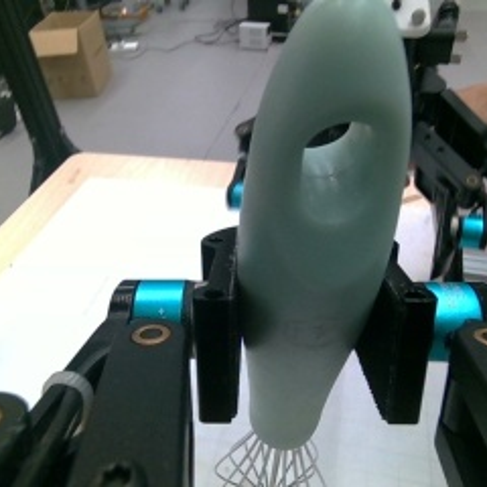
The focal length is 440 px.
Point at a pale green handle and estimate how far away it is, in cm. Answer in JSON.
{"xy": [321, 193], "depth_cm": 7.6}
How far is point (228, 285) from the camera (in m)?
0.086
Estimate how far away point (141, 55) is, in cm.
280.9
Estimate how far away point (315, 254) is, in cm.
7.8
